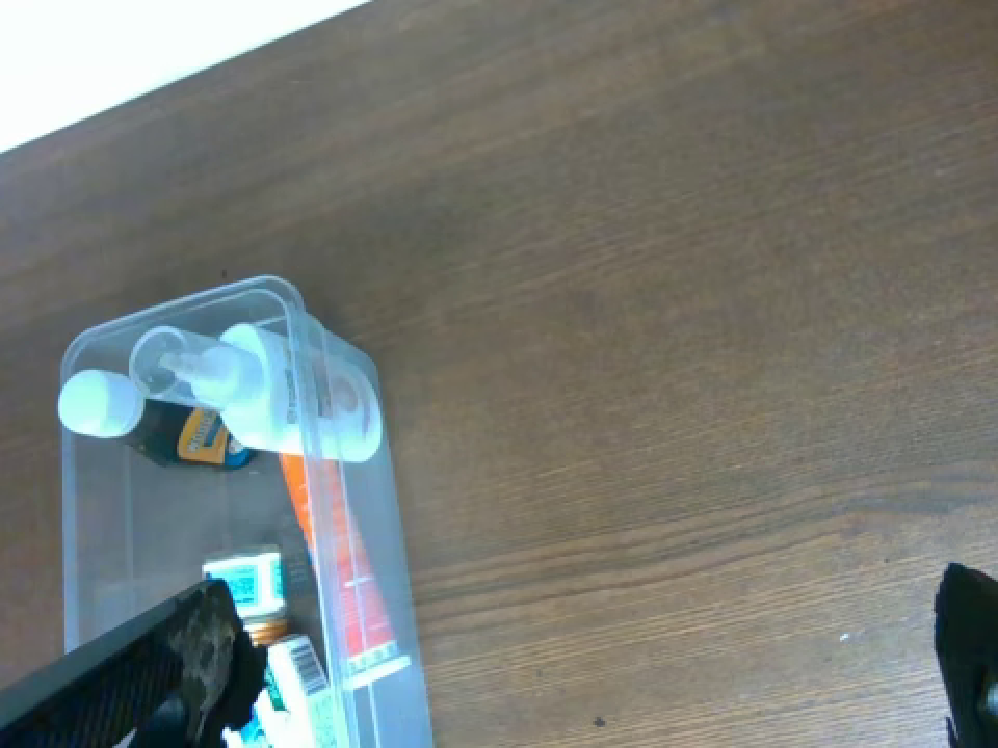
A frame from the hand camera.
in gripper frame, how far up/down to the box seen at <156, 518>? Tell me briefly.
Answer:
It's 0.158 m down in the gripper's frame.
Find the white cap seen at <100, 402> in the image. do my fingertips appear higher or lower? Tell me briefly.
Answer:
In the image, the fingertips appear lower than the white cap seen at <100, 402>.
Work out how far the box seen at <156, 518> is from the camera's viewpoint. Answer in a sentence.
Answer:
The box has a depth from the camera of 0.373 m.
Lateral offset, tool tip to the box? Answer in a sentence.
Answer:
The left/right displacement of the box relative to the tool tip is 0.226 m left.
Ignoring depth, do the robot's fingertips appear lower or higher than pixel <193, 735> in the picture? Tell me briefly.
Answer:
The robot's fingertips are higher in the picture.
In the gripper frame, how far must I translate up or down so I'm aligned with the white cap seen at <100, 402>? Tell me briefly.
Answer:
It's 0.068 m down in the gripper's frame.
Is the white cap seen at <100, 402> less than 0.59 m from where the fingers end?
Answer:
yep
